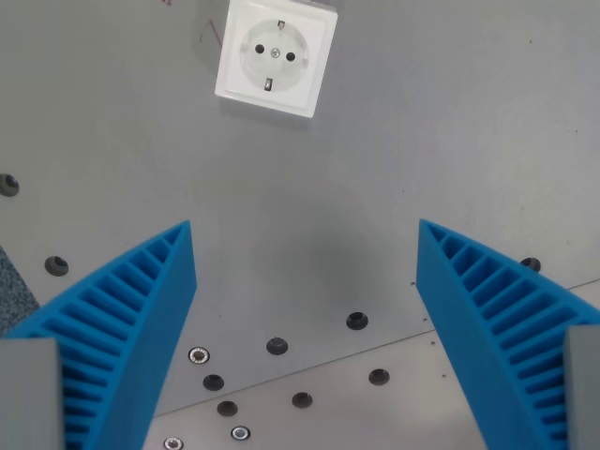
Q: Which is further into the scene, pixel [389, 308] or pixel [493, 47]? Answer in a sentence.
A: Between pixel [389, 308] and pixel [493, 47], the greater distance from the camera belongs to pixel [389, 308].
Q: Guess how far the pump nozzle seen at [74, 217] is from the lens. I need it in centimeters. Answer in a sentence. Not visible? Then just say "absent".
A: absent
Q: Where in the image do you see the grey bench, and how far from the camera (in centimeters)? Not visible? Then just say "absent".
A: [450, 122], 39.8 centimeters
